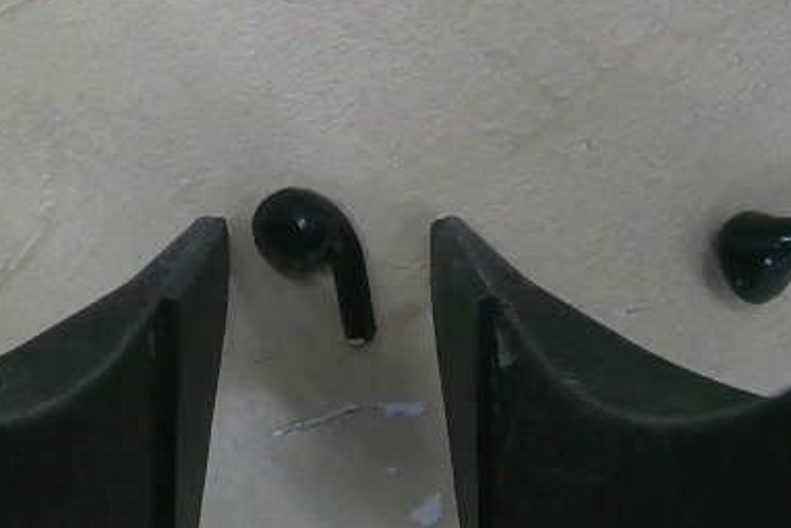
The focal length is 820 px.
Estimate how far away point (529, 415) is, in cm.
7.2
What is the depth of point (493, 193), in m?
0.153
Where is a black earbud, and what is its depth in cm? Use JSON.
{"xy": [301, 228], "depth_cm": 14.6}
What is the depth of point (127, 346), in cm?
8.7
